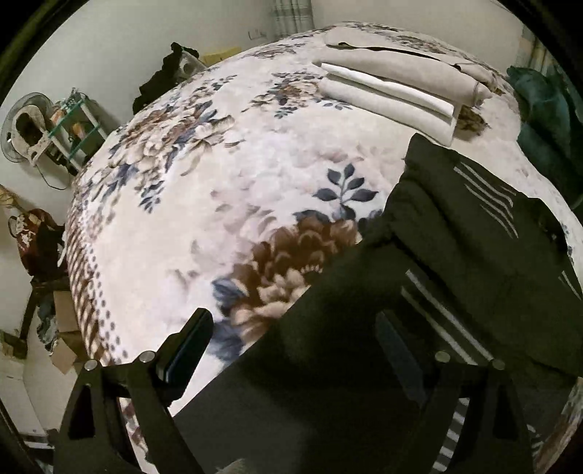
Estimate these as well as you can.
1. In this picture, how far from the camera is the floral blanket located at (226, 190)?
about 26.5 cm
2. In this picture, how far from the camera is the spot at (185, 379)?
about 7.3 cm
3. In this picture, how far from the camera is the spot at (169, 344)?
about 7.7 cm
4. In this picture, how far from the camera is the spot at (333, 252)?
about 21.6 cm
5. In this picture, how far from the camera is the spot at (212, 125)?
about 33.9 cm
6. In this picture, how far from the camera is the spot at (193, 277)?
about 21.6 cm
